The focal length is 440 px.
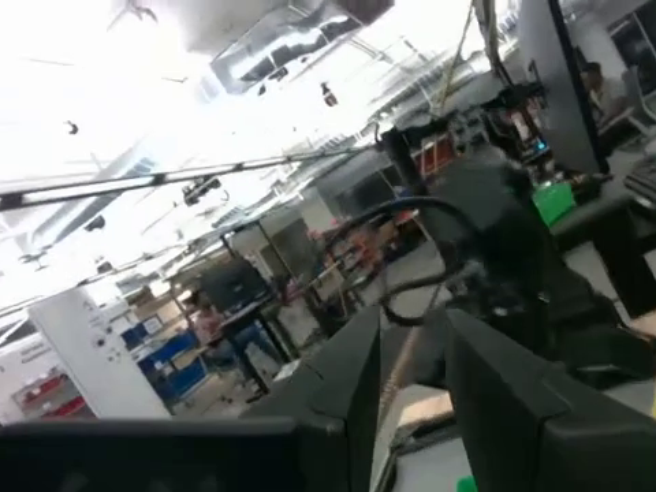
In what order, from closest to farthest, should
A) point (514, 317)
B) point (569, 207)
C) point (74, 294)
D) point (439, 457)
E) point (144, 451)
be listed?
point (144, 451)
point (514, 317)
point (439, 457)
point (569, 207)
point (74, 294)

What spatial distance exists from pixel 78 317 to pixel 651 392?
495.6cm

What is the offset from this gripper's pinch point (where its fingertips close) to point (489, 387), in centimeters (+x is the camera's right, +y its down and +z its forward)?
(0.7, 0.5, -3.4)

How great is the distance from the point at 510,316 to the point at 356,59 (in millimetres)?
4868

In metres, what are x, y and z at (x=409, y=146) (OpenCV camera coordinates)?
(0.199, -0.239, 1.058)

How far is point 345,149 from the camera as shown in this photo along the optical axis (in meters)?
5.030

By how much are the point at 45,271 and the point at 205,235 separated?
60.34 inches

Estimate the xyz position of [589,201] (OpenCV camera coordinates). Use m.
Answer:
(0.594, -0.101, 0.945)

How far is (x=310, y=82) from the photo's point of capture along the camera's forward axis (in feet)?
15.840

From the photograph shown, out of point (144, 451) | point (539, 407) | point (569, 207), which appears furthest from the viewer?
point (569, 207)

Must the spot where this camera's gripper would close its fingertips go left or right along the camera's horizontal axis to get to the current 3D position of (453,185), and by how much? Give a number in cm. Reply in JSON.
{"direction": "right", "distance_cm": 7.6}

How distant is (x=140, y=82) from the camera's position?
3.475m

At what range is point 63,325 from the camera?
450.2cm

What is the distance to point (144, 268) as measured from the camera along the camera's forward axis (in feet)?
15.702

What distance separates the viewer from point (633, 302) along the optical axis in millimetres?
886

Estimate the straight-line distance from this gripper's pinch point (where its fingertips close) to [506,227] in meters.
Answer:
0.226

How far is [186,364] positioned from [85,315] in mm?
1078

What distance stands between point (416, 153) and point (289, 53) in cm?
267.8

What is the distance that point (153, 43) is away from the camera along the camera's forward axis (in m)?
3.168

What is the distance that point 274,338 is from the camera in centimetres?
435.9

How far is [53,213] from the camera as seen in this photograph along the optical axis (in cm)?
423.4

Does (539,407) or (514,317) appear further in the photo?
(514,317)

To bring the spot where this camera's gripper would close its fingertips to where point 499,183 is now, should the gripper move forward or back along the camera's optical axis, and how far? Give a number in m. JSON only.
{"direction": "forward", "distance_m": 0.202}

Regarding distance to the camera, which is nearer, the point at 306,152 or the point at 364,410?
the point at 364,410

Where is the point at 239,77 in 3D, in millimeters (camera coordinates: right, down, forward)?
(-651, -1272, 3420)

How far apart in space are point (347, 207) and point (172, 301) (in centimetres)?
212.3

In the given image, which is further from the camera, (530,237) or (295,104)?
(295,104)
